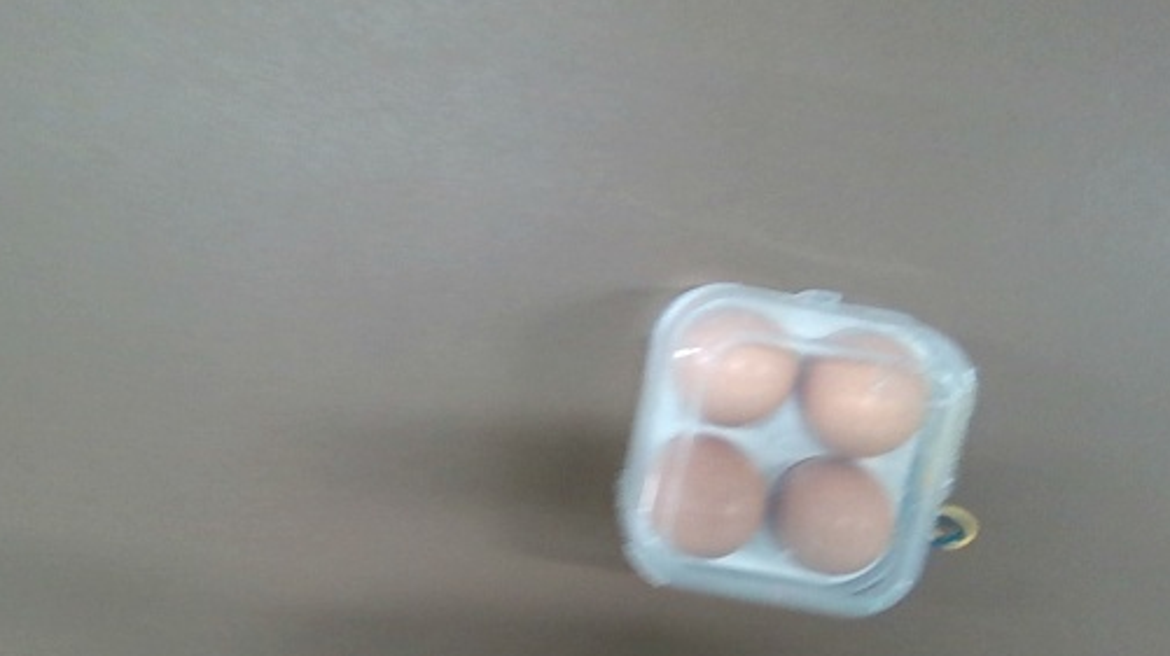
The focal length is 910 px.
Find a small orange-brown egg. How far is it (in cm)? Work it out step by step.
Location: (837, 517)
Opposite edges: (771, 515), (893, 515)
Span in pixels = 893 - 771 = 122 px
Real span ≈ 4.0 cm
Depth = focal length * real span / span in pixels = 910 * 4.0 / 122 = 29.8 cm
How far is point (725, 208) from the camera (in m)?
0.329
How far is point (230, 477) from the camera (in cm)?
35.1
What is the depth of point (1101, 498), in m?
0.352
